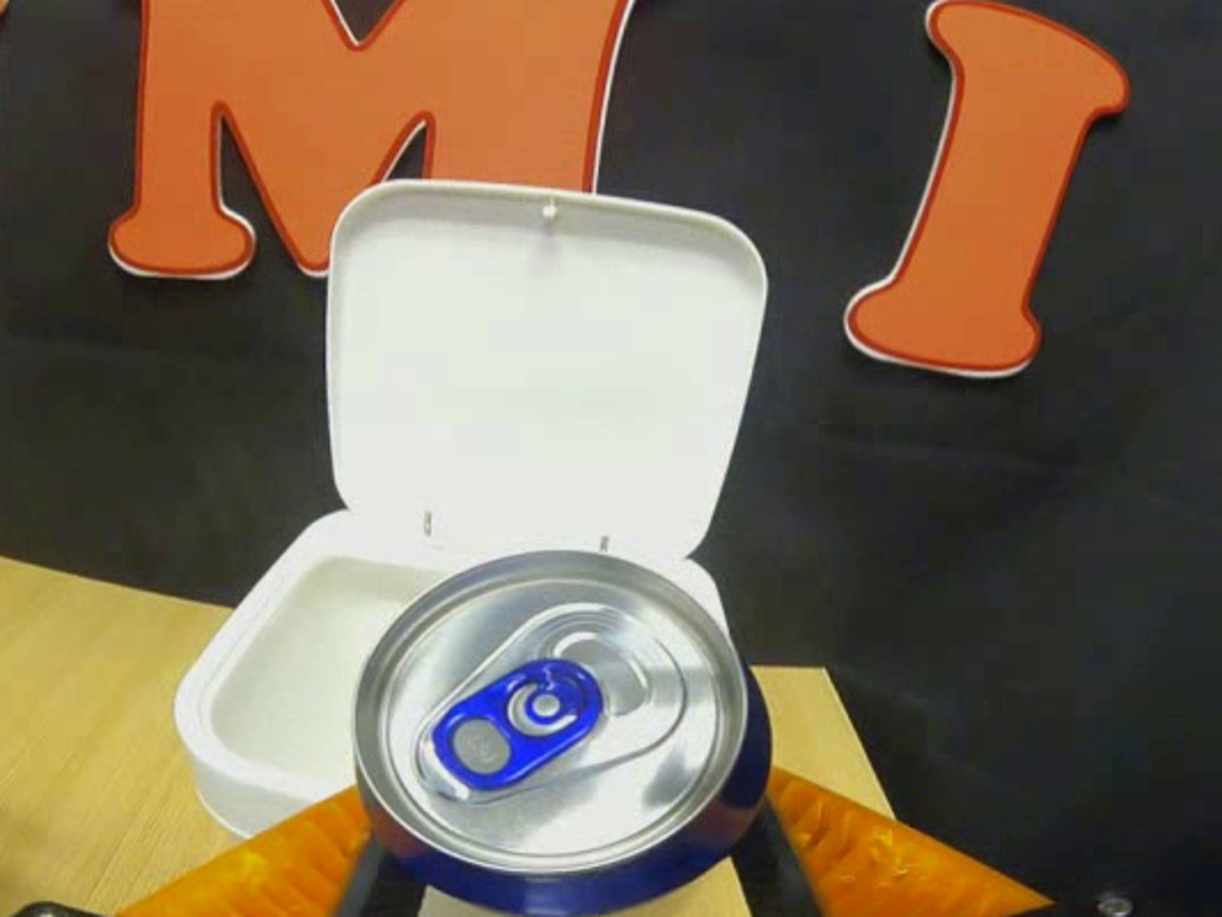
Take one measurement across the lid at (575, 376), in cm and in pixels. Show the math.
Actual span ≈ 18.9 cm
Endpoints: (328, 350), (743, 394)
Apparent span = √((743 - 328)² + (394 - 350)²) = 417 px
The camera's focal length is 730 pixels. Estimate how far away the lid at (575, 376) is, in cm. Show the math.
Distance = focal length × actual span / apparent span = 730 × 18.9 / 417 = 33.1 cm
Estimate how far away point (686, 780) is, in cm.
8.8
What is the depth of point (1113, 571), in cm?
49.7
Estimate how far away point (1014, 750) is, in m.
0.585
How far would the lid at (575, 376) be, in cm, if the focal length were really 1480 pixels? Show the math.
Distance = focal length × actual span / apparent span = 1480 × 18.9 / 417 = 67.1 cm
